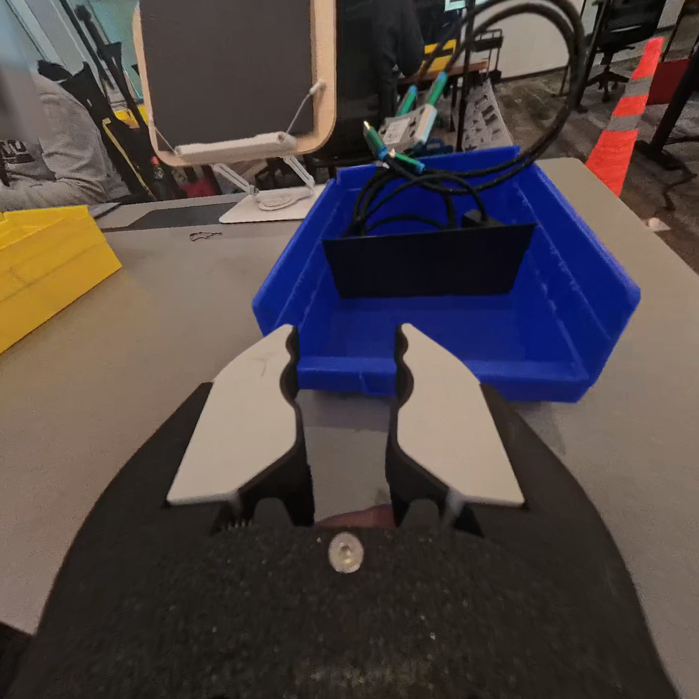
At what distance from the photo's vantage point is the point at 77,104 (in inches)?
39.78

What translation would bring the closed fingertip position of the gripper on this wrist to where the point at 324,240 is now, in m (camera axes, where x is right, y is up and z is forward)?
(-0.025, 0.099, 0.152)

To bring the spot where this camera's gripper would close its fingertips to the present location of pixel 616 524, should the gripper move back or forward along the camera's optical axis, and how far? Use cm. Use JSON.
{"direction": "forward", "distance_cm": 2.0}

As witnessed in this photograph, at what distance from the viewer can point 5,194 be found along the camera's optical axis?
3.007 ft

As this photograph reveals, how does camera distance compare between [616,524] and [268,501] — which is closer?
[268,501]

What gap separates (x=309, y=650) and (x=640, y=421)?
0.848 ft

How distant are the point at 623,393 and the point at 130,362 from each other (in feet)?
1.53

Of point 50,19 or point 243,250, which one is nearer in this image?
point 243,250

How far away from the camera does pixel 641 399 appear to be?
20.9cm

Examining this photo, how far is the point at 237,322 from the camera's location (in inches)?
13.97

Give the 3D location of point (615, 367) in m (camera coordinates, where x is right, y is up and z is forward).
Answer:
(0.209, -0.014, 0.230)

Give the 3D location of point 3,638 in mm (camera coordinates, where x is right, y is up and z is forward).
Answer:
(-217, -181, 184)

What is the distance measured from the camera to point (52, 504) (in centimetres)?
22.8

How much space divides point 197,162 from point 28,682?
0.63 meters

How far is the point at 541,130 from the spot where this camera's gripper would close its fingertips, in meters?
3.95

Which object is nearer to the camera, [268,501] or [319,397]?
[268,501]

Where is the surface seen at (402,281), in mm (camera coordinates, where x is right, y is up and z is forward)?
(57, 73, 315)

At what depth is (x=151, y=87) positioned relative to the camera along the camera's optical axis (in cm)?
47.8

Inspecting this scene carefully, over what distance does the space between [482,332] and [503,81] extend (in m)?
7.00

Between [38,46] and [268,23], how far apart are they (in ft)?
22.42

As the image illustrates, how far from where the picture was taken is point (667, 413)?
20.0cm

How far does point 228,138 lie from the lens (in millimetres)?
461

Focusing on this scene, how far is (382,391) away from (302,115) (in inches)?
17.06

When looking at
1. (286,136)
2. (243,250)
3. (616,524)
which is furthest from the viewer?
(243,250)

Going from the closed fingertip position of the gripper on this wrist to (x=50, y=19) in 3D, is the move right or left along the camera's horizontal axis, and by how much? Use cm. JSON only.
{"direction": "left", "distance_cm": 416.7}

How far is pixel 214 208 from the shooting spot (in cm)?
68.1

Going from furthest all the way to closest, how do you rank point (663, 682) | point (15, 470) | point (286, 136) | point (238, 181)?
1. point (238, 181)
2. point (286, 136)
3. point (15, 470)
4. point (663, 682)
